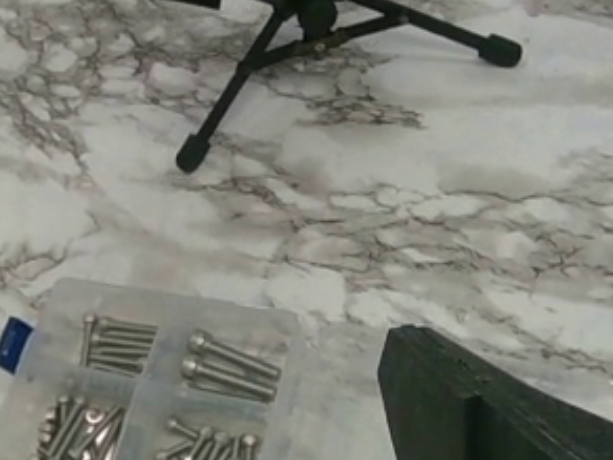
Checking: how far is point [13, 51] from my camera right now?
575 mm
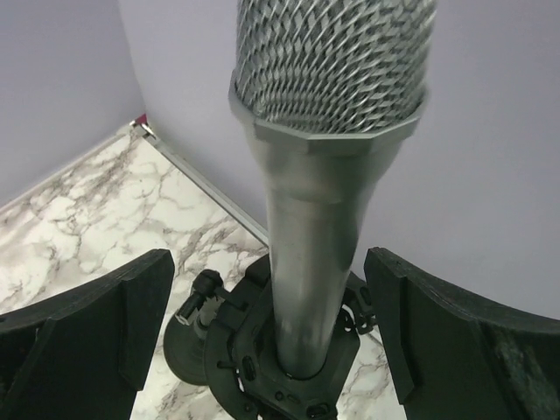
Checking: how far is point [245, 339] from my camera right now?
178 mm
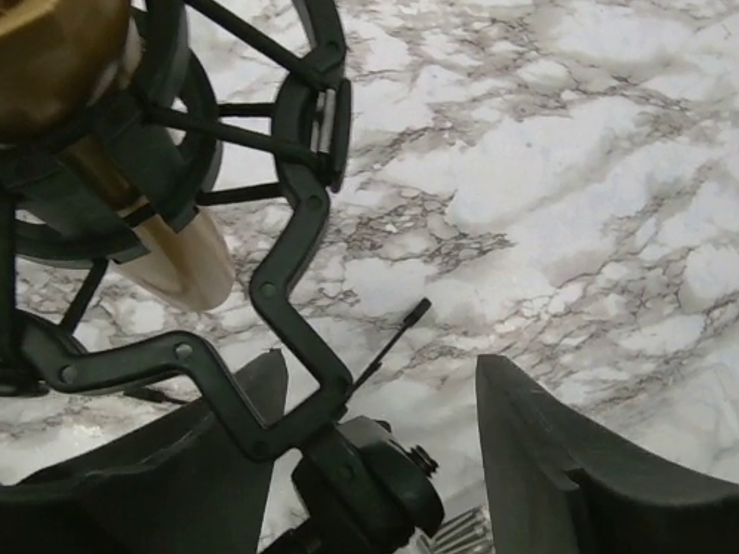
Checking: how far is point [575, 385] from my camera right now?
405 mm
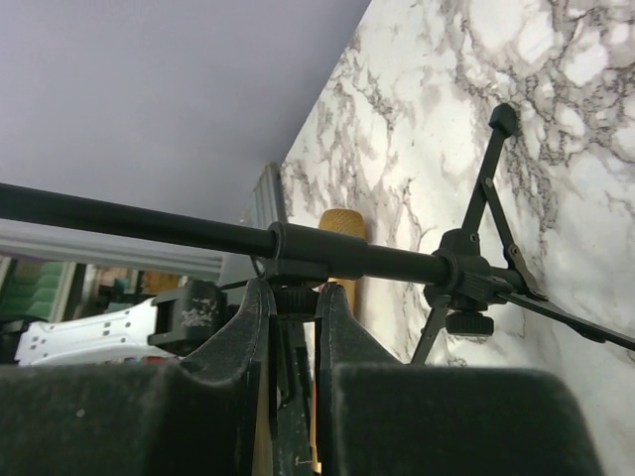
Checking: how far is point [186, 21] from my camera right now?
472 mm
